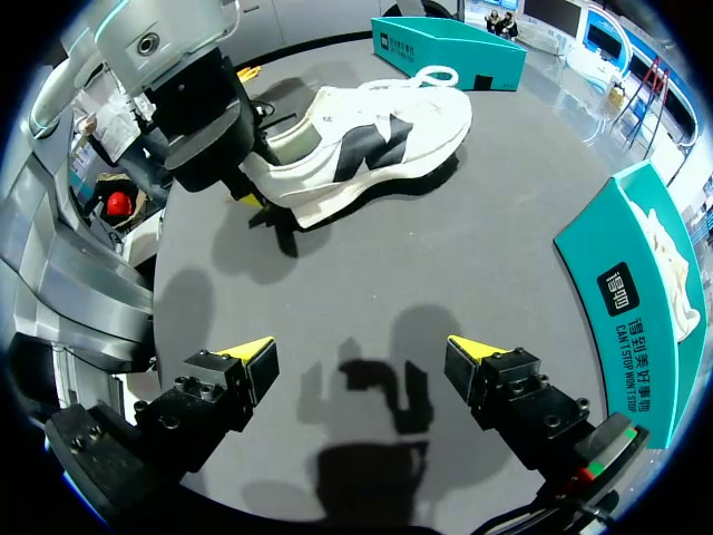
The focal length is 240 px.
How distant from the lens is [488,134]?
34.7 centimetres

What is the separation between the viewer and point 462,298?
0.239 m

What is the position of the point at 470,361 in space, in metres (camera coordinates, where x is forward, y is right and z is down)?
(0.083, 0.045, 0.043)

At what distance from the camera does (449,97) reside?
0.226 meters

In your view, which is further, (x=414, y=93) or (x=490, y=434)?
(x=414, y=93)

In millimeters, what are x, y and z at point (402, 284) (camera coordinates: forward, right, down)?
(254, 45, 31)

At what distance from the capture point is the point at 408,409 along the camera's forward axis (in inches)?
7.77

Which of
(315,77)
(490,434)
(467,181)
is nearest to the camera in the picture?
(490,434)

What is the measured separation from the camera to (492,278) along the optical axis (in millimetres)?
244

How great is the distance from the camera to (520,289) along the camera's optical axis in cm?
23.3

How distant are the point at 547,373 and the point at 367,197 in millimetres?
324

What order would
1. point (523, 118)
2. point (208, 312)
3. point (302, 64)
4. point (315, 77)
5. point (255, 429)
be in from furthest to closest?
point (302, 64) → point (315, 77) → point (523, 118) → point (208, 312) → point (255, 429)

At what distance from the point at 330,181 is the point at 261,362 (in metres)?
0.195

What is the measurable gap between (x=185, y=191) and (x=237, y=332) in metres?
0.333

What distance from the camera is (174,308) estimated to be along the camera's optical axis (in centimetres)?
26.8

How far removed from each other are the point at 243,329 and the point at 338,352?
0.119 m

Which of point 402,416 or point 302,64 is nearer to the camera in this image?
point 402,416

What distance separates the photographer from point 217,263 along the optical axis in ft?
0.956

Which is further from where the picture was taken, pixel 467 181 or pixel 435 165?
pixel 467 181

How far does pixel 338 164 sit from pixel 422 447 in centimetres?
30.5

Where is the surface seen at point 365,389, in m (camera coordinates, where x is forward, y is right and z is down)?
(0.211, 0.005, 0.134)

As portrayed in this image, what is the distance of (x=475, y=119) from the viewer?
1.207ft

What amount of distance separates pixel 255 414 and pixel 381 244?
25.1cm
